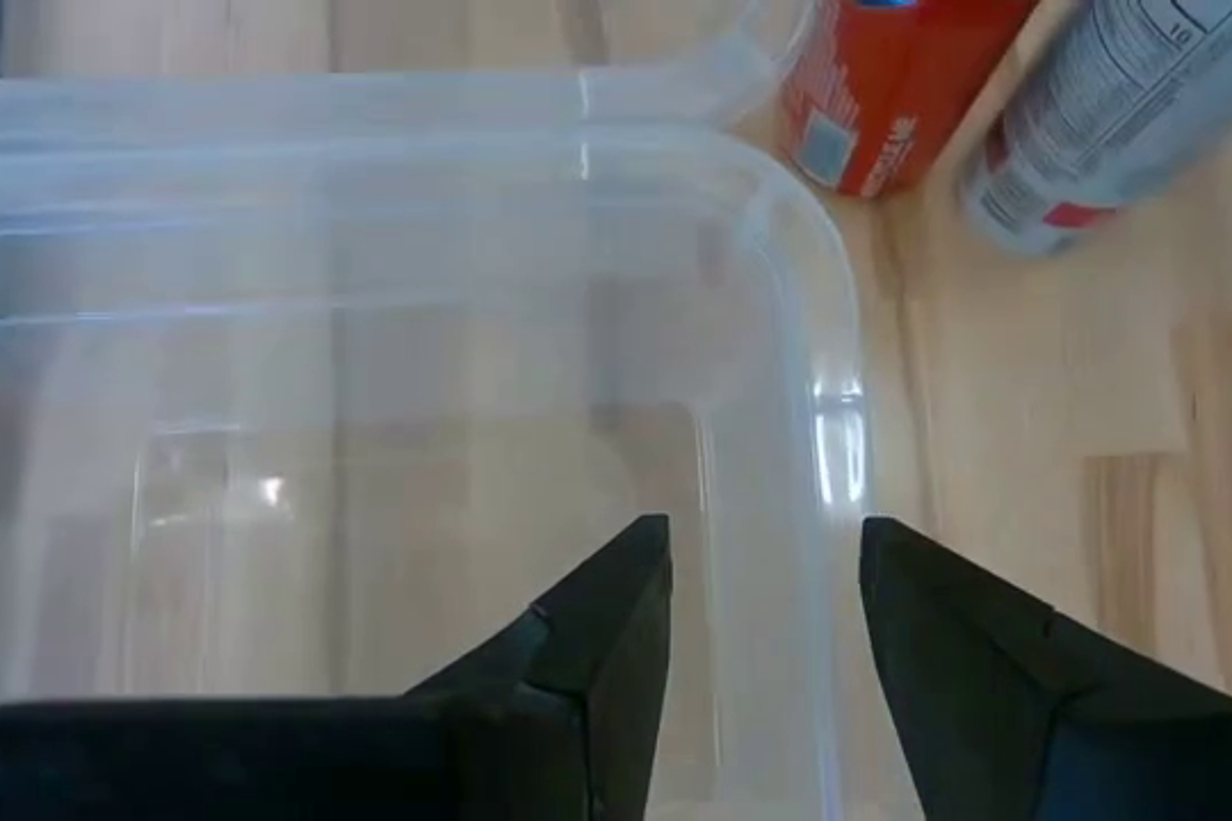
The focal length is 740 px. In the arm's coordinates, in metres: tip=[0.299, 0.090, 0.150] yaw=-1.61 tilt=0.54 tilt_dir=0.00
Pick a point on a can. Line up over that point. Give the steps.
Can: pixel (1155, 71)
Going straight down, the gripper lands at: (742, 553)
Gap right in the image ≈ 0.098 m
Gap up in the image ≈ 0.113 m
Image right, in the arm's axes = (cos(yaw), sin(yaw)) = (cos(-1.61), sin(-1.61)) = (-0.039, -0.999)
Image up, in the arm's axes = (-sin(yaw), cos(yaw)) = (0.999, -0.039)
Move = gap right · image right + gap up · image up = 0.098 · (-0.039, -0.999) + 0.113 · (0.999, -0.039) = (0.109, -0.102) m
New position = tip + move = (0.299, 0.090) + (0.109, -0.102) = (0.408, -0.012) m
Distance to move = √(0.109² + (-0.102)²) = 0.149 m
Already lined up (within 0.02 m)? 0.149 ≥ 0.02, so no
